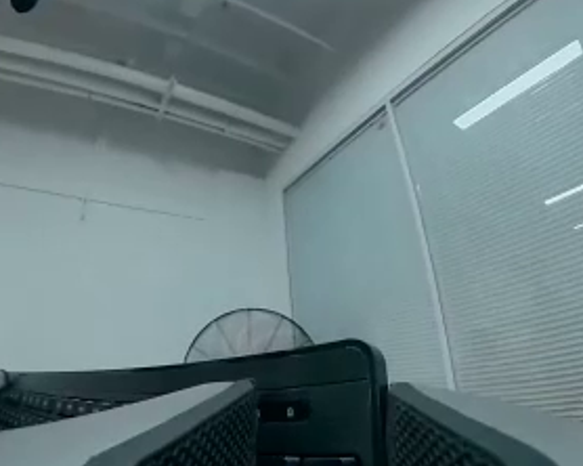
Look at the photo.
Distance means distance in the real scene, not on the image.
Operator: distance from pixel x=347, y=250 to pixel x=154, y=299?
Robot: As the crow flies, pixel x=347, y=250 to pixel x=154, y=299 is 3.2 feet.
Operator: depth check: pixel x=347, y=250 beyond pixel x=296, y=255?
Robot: no
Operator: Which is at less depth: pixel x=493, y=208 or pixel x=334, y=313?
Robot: Of pixel x=493, y=208 and pixel x=334, y=313, the one in front from the camera's view is pixel x=493, y=208.
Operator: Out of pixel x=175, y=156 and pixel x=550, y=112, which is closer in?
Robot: Looking at pixel x=175, y=156 and pixel x=550, y=112, what sits nearer the lens is pixel x=550, y=112.
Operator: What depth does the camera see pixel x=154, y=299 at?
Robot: Seen from the camera, pixel x=154, y=299 lies at a depth of 5.0 feet.
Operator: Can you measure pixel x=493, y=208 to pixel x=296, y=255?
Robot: The 3D distance between pixel x=493, y=208 and pixel x=296, y=255 comes to 4.1 feet.
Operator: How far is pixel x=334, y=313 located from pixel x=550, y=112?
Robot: Between pixel x=334, y=313 and pixel x=550, y=112, the distance is 3.9 feet.
